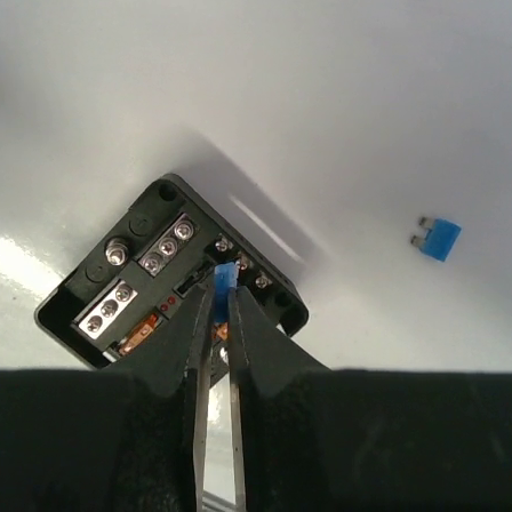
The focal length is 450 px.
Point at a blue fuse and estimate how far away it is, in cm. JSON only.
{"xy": [442, 234], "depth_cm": 21.5}
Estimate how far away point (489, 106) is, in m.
0.20
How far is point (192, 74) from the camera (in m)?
0.20
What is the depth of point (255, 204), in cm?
21.3
